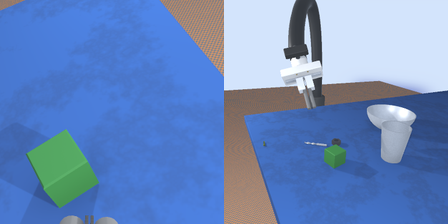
The cube @ (61,169) appears at a camera distance of 26.6 cm.
Along the camera's viewing axis, the point at (205,32) is 172.4 cm out.
Between the point at (47,178) and the point at (192,90), the one that lies farther from the camera is the point at (192,90).
The point at (33,63) appears at a camera distance of 42.0 cm.
Looking through the camera, the point at (136,36) is about 40.9 cm away.
Looking at the point at (121,11) and the point at (215,79), what sits nearer the lens is the point at (215,79).
